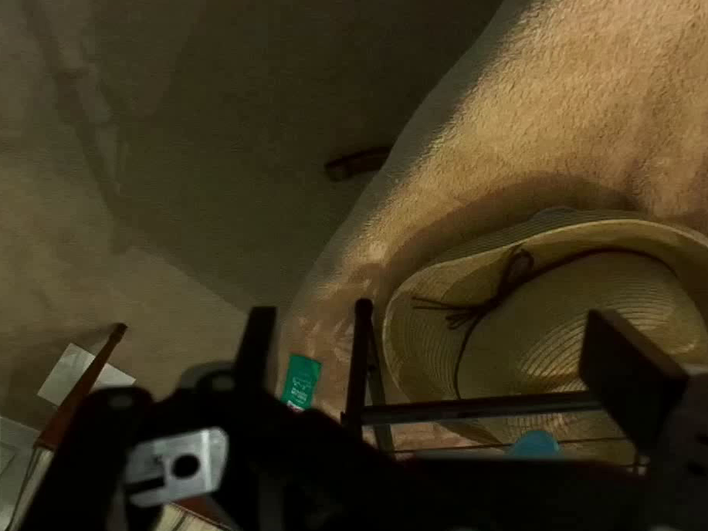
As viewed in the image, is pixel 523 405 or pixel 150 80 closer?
pixel 523 405

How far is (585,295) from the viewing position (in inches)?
17.09

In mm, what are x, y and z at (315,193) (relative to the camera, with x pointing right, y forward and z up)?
(-90, 1301, 166)

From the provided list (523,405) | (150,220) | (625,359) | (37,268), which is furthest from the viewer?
(37,268)

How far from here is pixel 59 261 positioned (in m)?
1.475

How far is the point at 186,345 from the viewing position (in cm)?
158.8

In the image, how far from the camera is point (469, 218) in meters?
0.482

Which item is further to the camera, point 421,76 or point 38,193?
point 38,193

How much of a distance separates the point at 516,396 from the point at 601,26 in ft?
0.861

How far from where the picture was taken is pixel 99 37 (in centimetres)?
114.8

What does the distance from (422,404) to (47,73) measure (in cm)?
118.3

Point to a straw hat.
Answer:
(579, 309)

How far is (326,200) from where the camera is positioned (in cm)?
130.8

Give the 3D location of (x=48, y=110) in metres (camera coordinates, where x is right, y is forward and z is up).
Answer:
(-0.693, 1.248, 0.351)

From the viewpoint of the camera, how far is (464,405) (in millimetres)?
410

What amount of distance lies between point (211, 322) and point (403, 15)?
0.917m

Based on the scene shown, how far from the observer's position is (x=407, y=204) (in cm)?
47.8

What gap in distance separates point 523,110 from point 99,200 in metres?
1.197
